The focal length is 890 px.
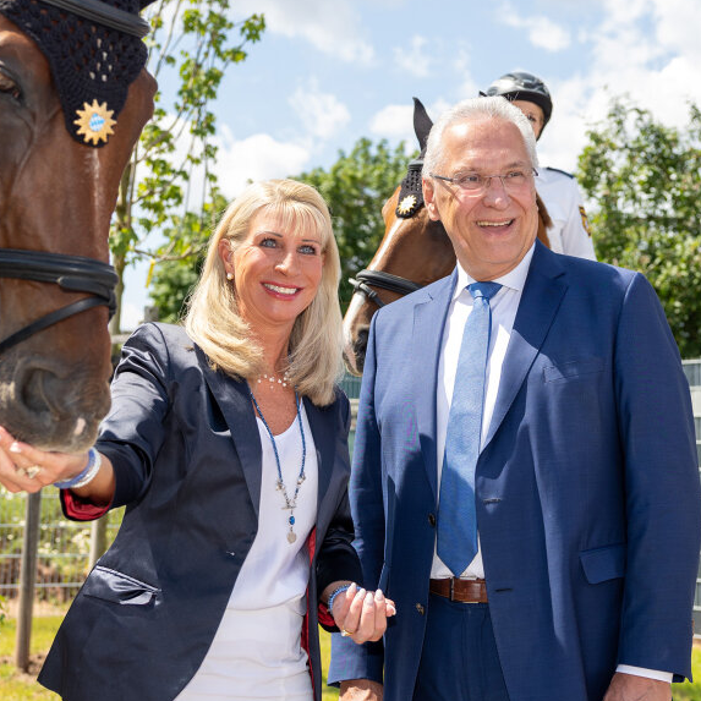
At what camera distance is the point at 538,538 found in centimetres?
246

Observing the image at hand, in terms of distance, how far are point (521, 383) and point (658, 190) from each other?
1388cm

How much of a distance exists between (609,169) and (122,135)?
14.9 metres

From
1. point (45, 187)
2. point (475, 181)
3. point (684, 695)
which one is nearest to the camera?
point (45, 187)

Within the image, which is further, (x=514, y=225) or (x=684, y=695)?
(x=684, y=695)

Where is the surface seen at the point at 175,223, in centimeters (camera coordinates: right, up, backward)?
(-148, 107, -748)

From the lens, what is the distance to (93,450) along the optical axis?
211 cm

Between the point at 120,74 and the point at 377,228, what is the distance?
106ft

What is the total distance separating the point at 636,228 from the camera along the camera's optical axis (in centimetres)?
1493

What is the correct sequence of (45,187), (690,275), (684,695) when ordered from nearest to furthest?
(45,187)
(684,695)
(690,275)

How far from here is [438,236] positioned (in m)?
4.60

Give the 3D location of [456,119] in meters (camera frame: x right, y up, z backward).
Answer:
(0.34, 0.75, -2.87)

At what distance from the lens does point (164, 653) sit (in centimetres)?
241

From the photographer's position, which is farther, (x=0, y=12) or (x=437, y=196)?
(x=437, y=196)

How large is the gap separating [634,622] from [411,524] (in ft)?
2.30

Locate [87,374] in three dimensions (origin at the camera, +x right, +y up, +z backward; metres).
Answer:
(-0.58, -0.05, -1.94)

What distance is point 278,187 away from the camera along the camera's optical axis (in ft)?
9.66

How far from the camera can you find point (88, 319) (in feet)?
6.48

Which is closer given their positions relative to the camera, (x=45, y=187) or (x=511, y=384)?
(x=45, y=187)

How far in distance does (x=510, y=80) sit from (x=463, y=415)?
2575 millimetres

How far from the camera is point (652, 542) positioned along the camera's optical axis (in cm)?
234

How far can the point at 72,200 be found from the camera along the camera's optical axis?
6.57 feet

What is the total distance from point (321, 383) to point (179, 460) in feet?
1.95
